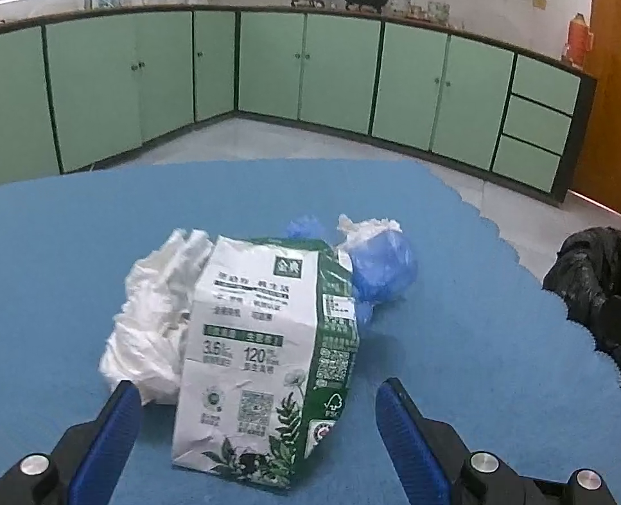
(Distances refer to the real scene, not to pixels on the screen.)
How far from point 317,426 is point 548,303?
0.23 metres

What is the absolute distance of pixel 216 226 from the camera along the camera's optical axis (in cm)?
31.7

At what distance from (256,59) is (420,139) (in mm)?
1099

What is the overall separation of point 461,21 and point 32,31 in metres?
2.29

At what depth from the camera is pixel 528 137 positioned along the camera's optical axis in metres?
1.77

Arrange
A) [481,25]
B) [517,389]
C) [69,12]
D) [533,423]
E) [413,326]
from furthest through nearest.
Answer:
[481,25], [69,12], [413,326], [517,389], [533,423]

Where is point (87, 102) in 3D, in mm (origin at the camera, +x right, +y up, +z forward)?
(-936, 673, 1413)

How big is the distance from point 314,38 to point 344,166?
192.6 centimetres

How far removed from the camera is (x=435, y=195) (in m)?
0.41

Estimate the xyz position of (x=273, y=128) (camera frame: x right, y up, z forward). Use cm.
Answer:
(-20.9, 75.5, 231.0)

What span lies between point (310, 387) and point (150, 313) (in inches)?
3.05

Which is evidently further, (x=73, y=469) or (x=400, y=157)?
(x=400, y=157)

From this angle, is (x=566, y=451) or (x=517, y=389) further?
(x=517, y=389)

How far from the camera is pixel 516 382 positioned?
0.21 meters

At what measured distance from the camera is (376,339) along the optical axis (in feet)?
0.76

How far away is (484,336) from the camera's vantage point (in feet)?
0.79

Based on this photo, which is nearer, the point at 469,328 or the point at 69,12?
the point at 469,328

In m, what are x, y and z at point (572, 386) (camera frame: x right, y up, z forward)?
(0.177, -0.082, 0.206)

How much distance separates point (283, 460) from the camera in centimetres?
14.2

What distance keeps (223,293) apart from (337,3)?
267.4cm

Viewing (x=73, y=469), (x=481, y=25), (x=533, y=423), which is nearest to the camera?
(x=73, y=469)

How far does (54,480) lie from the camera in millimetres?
56

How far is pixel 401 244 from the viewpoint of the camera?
210 mm
